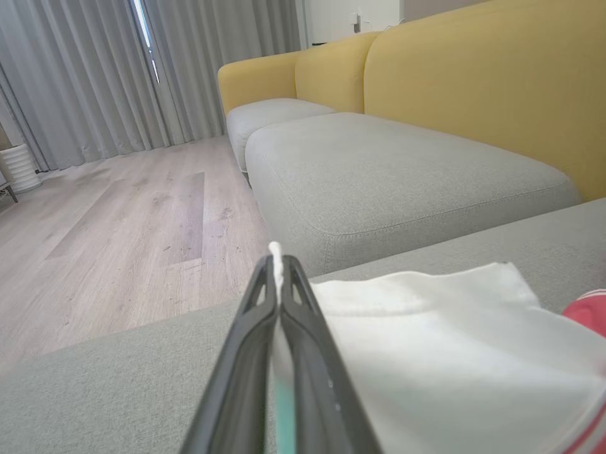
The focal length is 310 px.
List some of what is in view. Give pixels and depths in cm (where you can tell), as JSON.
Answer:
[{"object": "white panel", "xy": [454, 353]}, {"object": "pale wood-plank floor", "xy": [93, 239], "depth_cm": 139.2}]

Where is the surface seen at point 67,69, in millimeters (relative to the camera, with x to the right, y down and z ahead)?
(-2255, -1526, 2760)

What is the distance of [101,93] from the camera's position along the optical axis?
9.563 ft

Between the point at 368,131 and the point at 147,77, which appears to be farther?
the point at 147,77

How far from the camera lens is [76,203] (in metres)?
1.897

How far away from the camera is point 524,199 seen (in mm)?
573

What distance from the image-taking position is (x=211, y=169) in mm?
2224

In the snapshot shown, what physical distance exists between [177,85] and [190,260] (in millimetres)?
2649

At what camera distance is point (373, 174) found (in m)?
0.653

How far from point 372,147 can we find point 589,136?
1.392 ft

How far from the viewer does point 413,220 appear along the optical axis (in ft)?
1.751

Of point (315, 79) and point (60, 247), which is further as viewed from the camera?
point (315, 79)

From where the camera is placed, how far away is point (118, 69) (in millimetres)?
2872

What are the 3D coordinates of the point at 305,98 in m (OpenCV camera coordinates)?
(0.011, -0.960, 2.336)

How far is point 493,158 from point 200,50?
3.187 m

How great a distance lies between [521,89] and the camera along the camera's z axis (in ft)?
2.433

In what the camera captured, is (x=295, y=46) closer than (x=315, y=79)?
No

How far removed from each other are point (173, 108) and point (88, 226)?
6.695 ft
